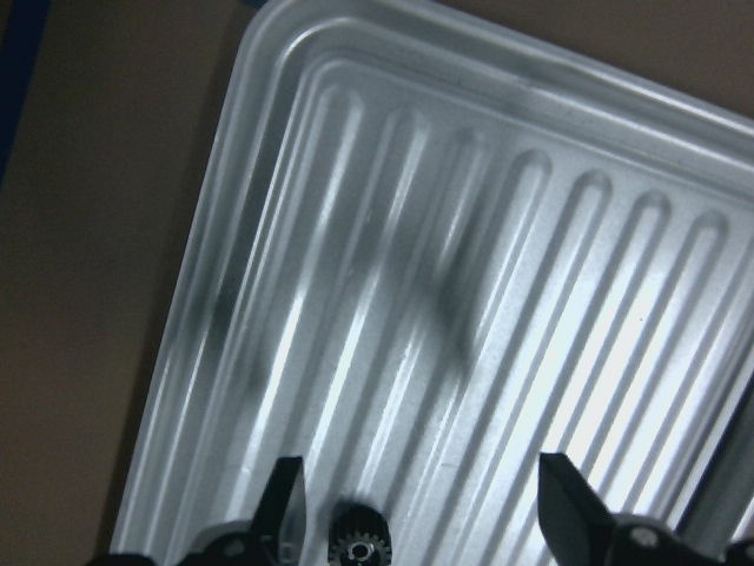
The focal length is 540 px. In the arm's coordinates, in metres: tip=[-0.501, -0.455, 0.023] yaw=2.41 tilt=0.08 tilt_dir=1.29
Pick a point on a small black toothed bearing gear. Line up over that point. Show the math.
Small black toothed bearing gear: at (359, 535)
Spot straight below the gripper: (412, 444)
Error right in the picture ≈ -0.018 m
Error up in the picture ≈ -0.027 m
Picture right, in the arm's axes = (cos(yaw), sin(yaw)) = (cos(2.41), sin(2.41)) = (-0.744, 0.668)
Picture up, in the arm's axes = (-sin(yaw), cos(yaw)) = (-0.668, -0.744)
Move = error right * picture right + error up * picture up = -0.018 * (-0.744, 0.668) + (-0.027) * (-0.668, -0.744) = (0.031, 0.008) m
Goal = tip + move = (-0.501, -0.455) + (0.031, 0.008) = (-0.470, -0.447) m
Length of the move = sqrt(0.031^2 + 0.008^2) = 0.032 m
Lined up to begin with (within 0.02 m)? 0.032 >= 0.02, so no
